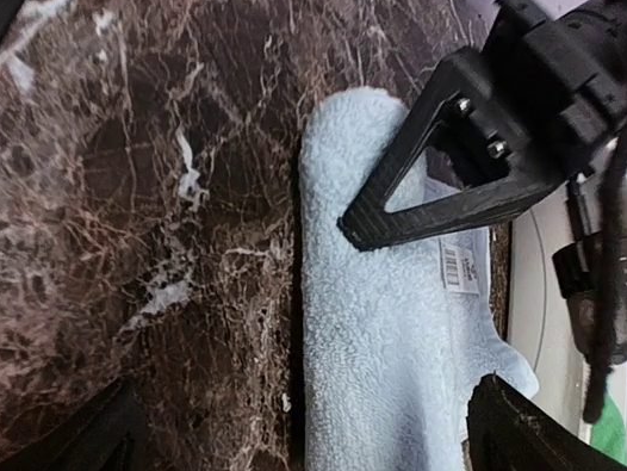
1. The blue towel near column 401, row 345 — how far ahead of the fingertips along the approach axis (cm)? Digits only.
4.3
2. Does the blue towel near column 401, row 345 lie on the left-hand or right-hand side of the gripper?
right
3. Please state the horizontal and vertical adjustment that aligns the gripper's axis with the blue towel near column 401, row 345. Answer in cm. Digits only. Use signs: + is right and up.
(3.5, -2.4)
